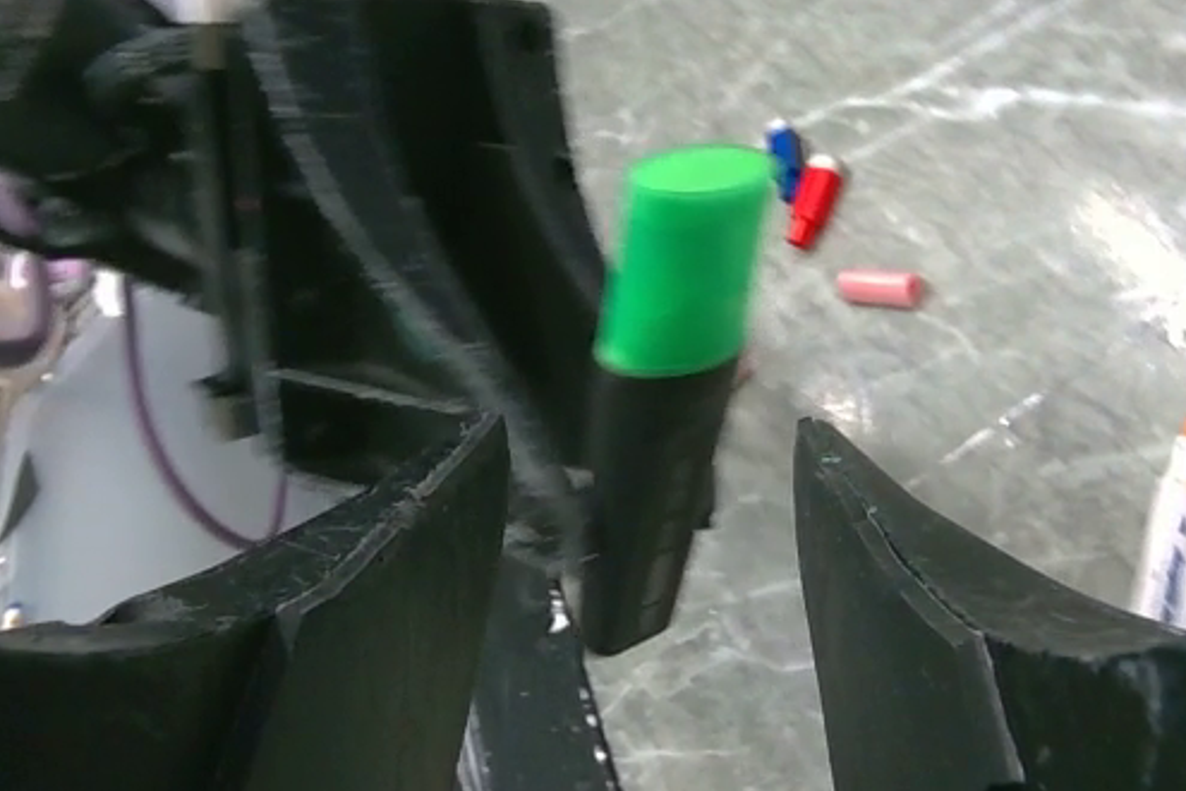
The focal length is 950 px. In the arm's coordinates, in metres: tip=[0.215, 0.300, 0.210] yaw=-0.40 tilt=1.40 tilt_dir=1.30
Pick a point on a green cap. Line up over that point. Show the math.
Green cap: pixel (679, 284)
Going straight down, the gripper lands at: (674, 456)
Offset right in the picture ≈ 0.015 m
Offset up in the picture ≈ 0.019 m
Picture right, in the arm's axes = (cos(yaw), sin(yaw)) = (cos(-0.40), sin(-0.40)) = (0.921, -0.389)
Picture up, in the arm's axes = (-sin(yaw), cos(yaw)) = (0.389, 0.921)
Move = offset right · picture right + offset up · picture up = 0.015 · (0.921, -0.389) + 0.019 · (0.389, 0.921) = (0.021, 0.012) m
Target = tip + move = (0.215, 0.300) + (0.021, 0.012) = (0.236, 0.312) m
Length of the move = √(0.021² + 0.012²) = 0.024 m
Lined up before the move (within 0.02 m)? 0.024 ≥ 0.02, so no
